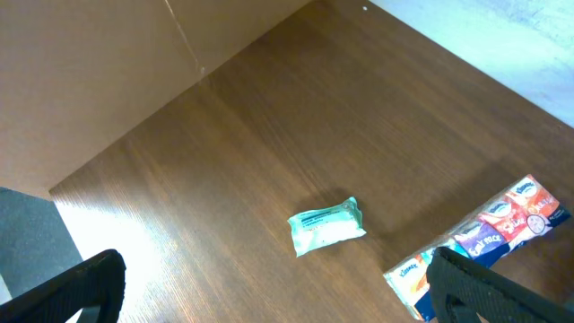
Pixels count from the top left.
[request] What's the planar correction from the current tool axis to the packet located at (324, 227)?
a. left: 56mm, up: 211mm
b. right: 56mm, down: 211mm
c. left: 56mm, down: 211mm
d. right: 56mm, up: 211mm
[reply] b. right: 56mm, down: 211mm
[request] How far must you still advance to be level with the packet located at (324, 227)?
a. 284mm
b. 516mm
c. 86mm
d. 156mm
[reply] a. 284mm
